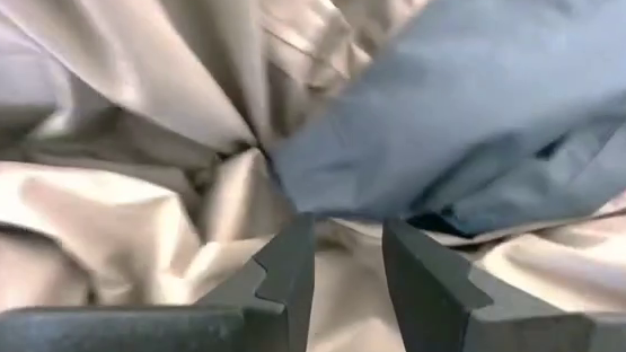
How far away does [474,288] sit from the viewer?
0.211ft

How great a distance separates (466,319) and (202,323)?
0.145 ft

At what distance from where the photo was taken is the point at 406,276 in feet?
0.276

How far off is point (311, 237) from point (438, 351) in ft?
0.119

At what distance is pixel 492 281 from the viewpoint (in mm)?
67

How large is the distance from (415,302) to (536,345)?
36 mm

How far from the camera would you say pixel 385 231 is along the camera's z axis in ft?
0.328

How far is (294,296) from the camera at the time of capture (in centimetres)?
6.6

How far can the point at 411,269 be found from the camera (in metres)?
0.081

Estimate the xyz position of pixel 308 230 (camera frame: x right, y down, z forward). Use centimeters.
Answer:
(-0.1, 1.4, 9.2)

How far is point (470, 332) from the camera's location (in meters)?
0.058

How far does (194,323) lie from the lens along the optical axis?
35 mm

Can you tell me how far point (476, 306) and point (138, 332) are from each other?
0.050 meters

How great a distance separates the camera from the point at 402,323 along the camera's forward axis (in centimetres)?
8.9

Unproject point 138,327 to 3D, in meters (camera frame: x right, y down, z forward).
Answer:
(-0.017, 0.014, 0.035)

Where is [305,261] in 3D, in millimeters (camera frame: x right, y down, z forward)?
(-2, 18, 78)

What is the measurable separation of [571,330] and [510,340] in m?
0.011
